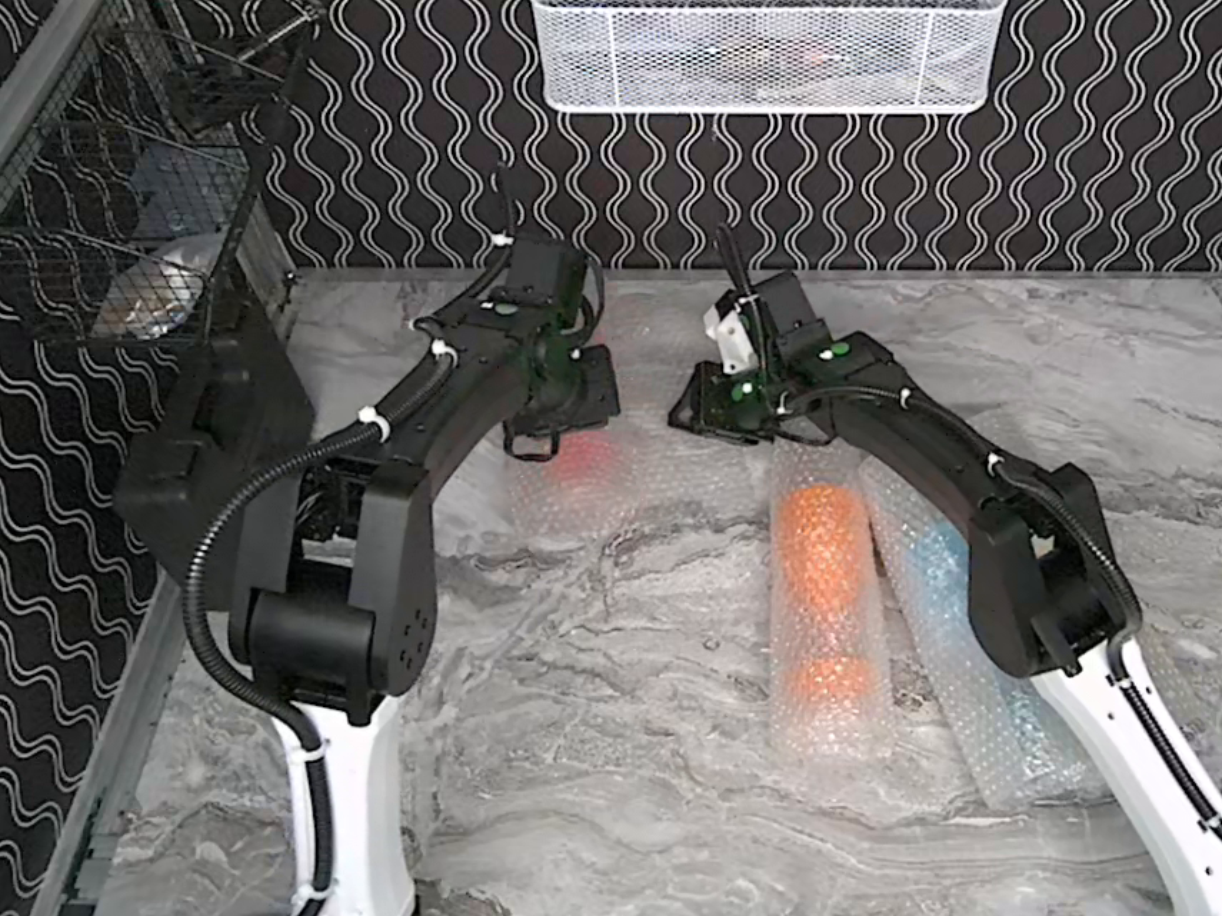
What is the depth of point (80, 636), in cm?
91.4
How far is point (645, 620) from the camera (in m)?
0.962
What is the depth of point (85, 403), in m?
0.908
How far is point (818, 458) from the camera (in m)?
0.968
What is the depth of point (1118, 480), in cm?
106.2
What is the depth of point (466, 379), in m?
0.667
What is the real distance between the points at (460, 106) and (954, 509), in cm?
68.6
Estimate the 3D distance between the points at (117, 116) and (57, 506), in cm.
35.7
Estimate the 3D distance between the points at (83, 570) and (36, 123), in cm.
37.9
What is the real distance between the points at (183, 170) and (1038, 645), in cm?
79.7
